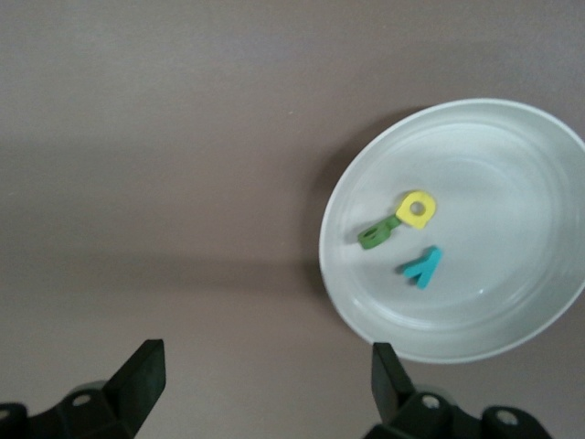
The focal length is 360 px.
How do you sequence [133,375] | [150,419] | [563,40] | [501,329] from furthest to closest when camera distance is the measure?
[150,419], [501,329], [563,40], [133,375]

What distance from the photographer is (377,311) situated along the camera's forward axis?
0.284m

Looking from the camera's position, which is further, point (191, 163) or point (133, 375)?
point (191, 163)

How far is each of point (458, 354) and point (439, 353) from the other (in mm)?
15

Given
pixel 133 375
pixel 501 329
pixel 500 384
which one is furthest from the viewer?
pixel 500 384

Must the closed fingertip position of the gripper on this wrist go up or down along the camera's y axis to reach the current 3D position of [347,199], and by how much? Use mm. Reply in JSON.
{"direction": "up", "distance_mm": 75}

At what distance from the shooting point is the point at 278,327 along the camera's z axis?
303mm

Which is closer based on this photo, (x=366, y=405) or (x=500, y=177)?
(x=500, y=177)

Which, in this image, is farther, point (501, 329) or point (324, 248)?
point (501, 329)

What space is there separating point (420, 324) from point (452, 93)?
0.178m

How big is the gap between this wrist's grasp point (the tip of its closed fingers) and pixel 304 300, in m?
0.132

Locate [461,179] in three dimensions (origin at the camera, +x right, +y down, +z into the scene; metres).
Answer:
(0.120, -0.030, 0.255)

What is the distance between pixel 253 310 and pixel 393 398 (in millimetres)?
195

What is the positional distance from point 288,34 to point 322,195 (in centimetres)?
11.2

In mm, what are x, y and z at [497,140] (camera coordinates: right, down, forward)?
(139, -55, 241)

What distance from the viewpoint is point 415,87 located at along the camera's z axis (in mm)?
240

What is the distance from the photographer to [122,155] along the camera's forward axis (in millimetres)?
260

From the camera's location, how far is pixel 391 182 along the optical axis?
25.4 centimetres

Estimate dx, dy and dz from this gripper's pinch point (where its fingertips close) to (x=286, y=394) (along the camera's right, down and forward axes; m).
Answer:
(0.003, 0.101, 0.162)

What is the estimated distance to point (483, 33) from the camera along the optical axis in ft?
0.751

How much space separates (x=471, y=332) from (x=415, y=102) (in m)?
0.187

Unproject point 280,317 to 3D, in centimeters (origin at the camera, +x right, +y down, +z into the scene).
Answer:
(-1.2, 8.2, 30.0)

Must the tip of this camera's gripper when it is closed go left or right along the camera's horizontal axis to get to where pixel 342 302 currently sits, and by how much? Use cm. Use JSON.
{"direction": "right", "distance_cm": 4.7}

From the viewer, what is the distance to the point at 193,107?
0.248m

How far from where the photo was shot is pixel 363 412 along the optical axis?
0.329 m

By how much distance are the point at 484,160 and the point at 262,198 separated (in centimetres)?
16.2

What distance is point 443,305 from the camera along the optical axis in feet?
0.939
